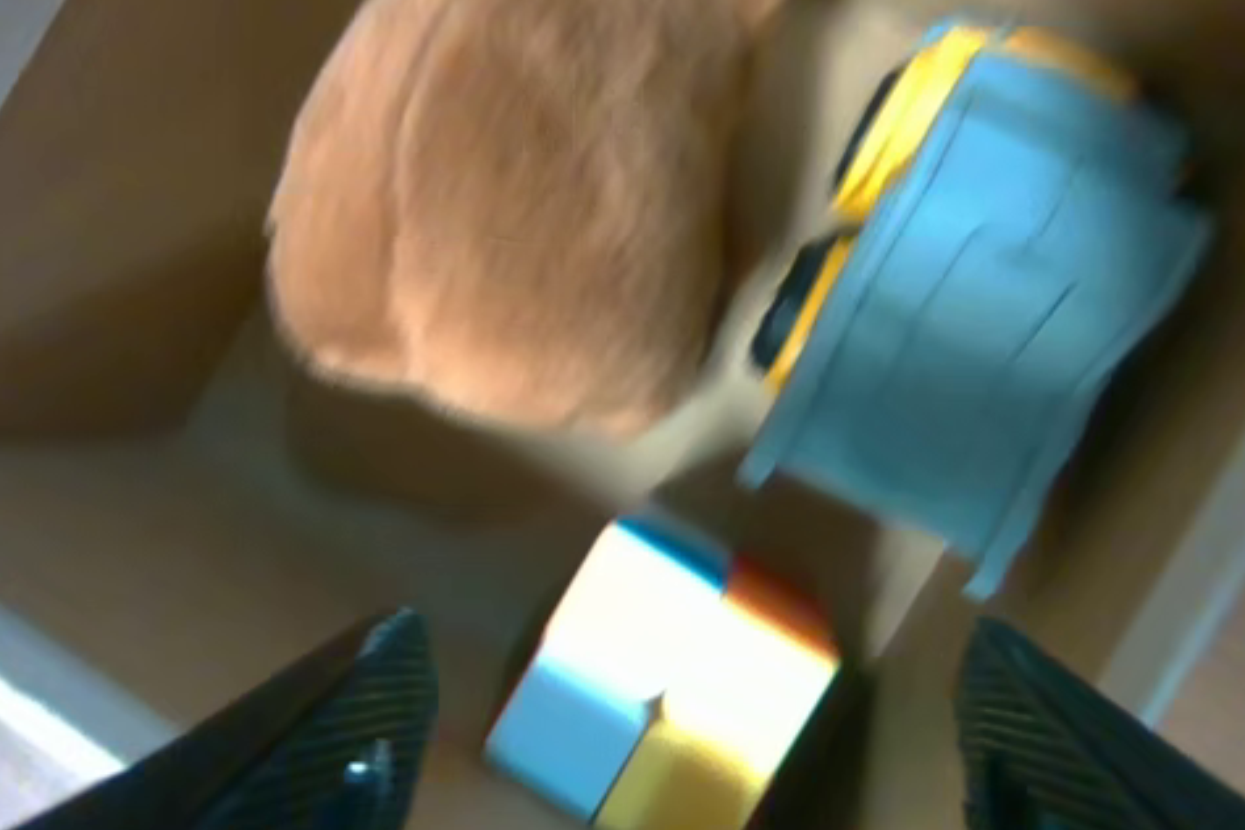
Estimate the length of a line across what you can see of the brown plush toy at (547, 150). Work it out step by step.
Physical span ≈ 6.7 cm
Opposite edges: (308, 100), (724, 187)
Span in pixels = √((724 − 308)² + (187 − 100)²) = 425 px
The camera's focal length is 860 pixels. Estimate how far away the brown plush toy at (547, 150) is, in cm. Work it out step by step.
Depth = focal length × physical span ÷ span in pixels = 860 × 6.7 ÷ 425 = 13.6 cm
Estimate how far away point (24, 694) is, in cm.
11.9
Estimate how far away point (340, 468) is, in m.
0.212
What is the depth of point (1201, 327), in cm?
13.3
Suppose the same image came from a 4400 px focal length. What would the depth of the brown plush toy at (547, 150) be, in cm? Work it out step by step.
Depth = focal length × physical span ÷ span in pixels = 4400 × 6.7 ÷ 425 = 69.4 cm
